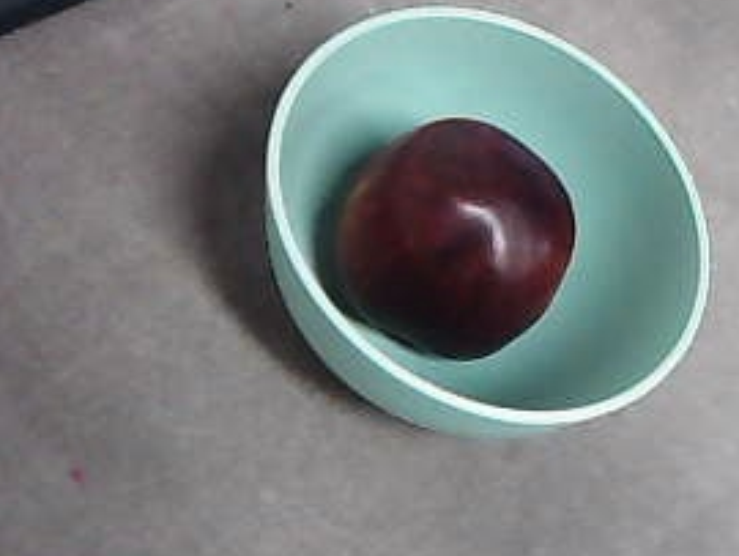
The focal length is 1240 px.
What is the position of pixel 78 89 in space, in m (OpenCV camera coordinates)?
(-0.078, -0.051, 0.360)

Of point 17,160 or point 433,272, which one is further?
point 17,160

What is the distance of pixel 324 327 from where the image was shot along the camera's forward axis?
11.99 inches

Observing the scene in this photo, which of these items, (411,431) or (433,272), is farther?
(411,431)

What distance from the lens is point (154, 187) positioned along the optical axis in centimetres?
35.3

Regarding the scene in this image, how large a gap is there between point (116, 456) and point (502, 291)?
103 mm

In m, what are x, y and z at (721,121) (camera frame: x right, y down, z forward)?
(0.124, -0.056, 0.431)

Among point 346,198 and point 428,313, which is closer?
point 428,313

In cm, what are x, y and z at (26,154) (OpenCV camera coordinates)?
(-8.8, -3.2, 34.6)

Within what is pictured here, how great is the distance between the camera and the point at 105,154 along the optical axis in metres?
0.353

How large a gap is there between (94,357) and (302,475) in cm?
5.9

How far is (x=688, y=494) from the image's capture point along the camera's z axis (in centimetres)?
35.9

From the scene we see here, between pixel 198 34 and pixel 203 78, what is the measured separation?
0.015 meters

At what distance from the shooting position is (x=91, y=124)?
356 mm

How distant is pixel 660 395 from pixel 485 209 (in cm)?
10.2

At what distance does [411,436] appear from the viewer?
1.122 feet

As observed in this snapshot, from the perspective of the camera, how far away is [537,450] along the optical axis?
0.352m

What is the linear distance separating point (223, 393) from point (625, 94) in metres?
0.139

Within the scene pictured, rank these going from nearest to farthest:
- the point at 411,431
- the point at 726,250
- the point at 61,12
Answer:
the point at 411,431 → the point at 61,12 → the point at 726,250

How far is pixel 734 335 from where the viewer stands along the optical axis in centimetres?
39.1

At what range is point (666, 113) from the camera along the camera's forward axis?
1.395ft

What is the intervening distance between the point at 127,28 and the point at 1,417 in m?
0.122

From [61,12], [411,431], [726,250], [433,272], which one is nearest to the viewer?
[433,272]
